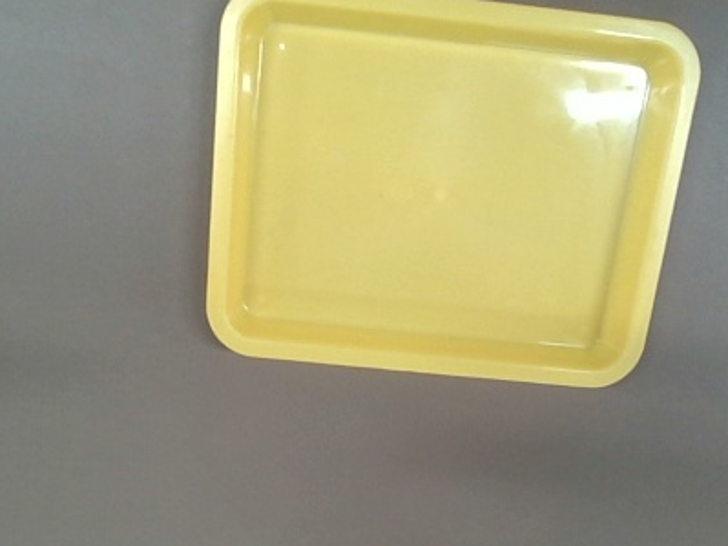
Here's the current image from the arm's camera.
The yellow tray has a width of 33 centimetres.
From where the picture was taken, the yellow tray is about 53 centimetres away.
